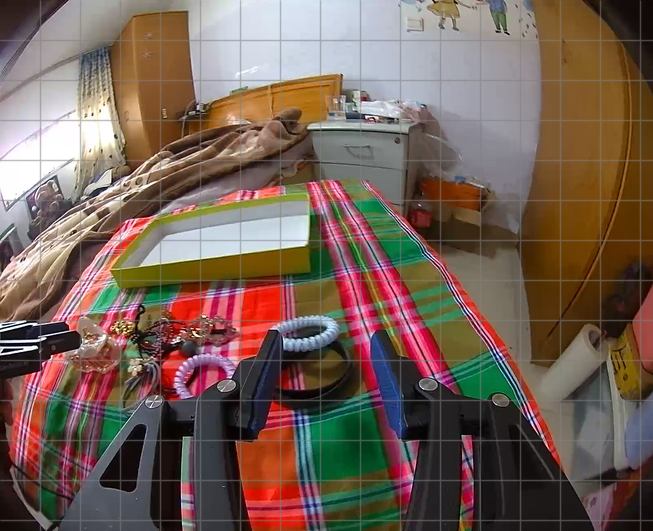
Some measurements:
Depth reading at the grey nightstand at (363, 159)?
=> 880 millimeters
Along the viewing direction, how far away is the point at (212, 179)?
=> 673 millimeters
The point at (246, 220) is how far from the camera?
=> 377 millimeters
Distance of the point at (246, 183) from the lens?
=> 758 millimeters
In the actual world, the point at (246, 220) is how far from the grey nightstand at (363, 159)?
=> 671 millimeters
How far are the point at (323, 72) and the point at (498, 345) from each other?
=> 1577 millimeters
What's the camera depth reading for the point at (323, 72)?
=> 1126 millimeters
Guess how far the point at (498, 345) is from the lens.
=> 172 millimeters
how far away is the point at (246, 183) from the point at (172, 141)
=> 1581 millimeters
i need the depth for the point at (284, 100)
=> 1232 millimeters
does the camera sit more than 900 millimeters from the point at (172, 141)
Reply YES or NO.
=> YES
